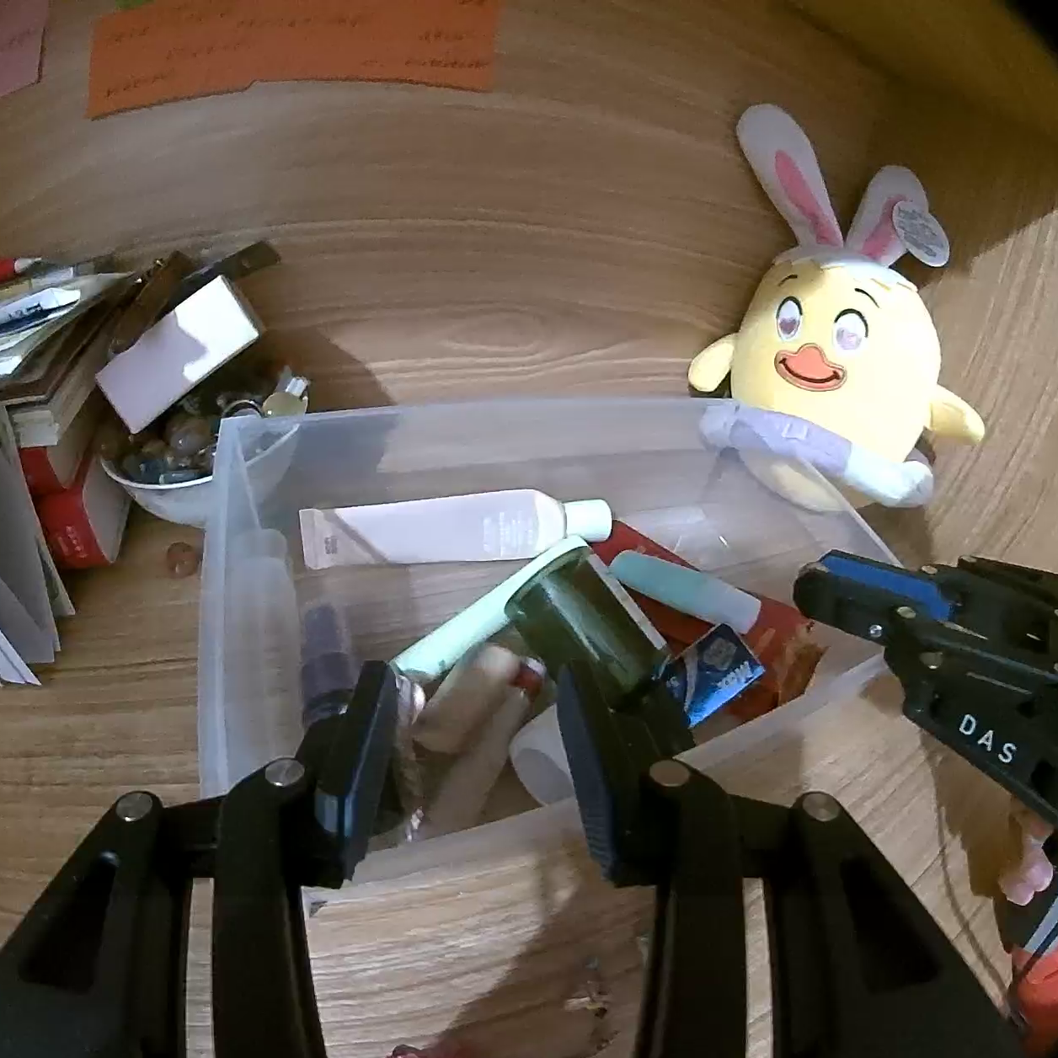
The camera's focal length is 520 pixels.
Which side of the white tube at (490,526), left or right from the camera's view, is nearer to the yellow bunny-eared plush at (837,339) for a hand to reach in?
right
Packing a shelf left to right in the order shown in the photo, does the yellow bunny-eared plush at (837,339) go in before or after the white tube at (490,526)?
after
